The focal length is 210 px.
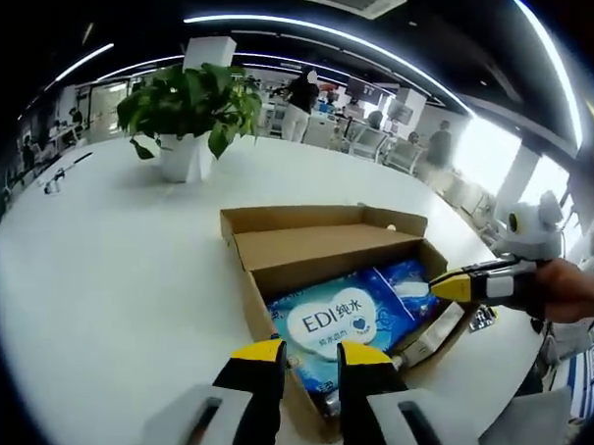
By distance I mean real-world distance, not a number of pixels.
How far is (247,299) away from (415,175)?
3.621 m

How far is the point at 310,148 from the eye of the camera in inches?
37.07

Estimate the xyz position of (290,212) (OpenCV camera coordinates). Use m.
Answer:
(-0.012, -0.018, 0.354)

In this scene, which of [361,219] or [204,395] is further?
[361,219]

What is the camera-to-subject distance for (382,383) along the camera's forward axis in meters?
0.057

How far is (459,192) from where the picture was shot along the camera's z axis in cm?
343.2

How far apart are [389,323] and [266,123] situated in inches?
124.94

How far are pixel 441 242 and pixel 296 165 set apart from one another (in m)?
0.533

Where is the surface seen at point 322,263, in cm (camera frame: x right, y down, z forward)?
(2.7, 4.3, 21.5)

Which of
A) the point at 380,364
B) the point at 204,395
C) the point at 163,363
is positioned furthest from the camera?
the point at 163,363

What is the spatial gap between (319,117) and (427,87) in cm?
349.8

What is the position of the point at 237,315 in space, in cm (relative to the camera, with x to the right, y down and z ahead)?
(-7.5, 11.1, 22.6)

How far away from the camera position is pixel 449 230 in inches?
23.81

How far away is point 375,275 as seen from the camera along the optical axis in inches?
9.95

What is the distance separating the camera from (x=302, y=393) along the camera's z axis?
0.101 m

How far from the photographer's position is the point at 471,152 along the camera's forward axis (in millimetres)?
3318

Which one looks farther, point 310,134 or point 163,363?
point 310,134

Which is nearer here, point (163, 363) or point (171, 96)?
point (163, 363)

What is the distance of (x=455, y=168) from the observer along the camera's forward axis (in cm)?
363.3

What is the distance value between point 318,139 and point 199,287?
2967 millimetres

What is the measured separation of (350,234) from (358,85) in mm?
3203

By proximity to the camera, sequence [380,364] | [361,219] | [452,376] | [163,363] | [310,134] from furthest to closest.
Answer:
[310,134]
[361,219]
[452,376]
[163,363]
[380,364]

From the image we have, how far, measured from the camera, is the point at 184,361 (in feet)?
0.524
